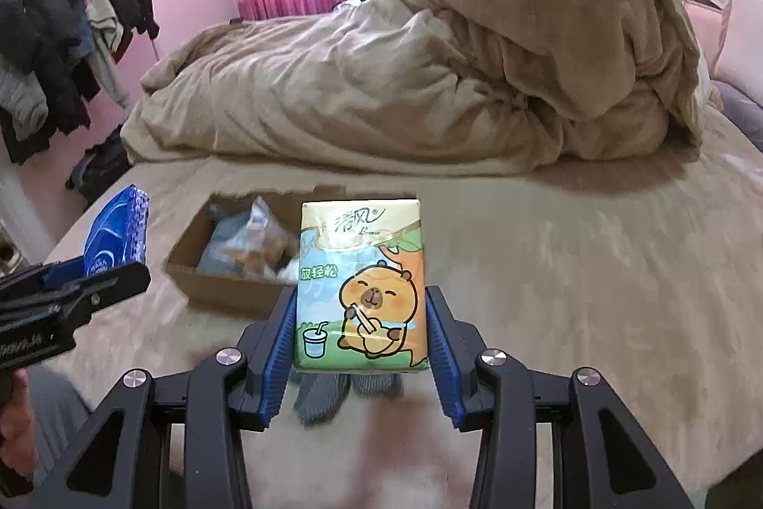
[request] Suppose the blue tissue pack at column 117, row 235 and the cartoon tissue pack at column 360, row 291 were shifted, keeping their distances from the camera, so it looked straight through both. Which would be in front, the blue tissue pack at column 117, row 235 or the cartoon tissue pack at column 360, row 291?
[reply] the cartoon tissue pack
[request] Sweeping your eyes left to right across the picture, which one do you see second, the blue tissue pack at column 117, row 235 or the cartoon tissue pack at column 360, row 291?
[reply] the cartoon tissue pack
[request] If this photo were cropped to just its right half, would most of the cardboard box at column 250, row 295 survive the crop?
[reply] no
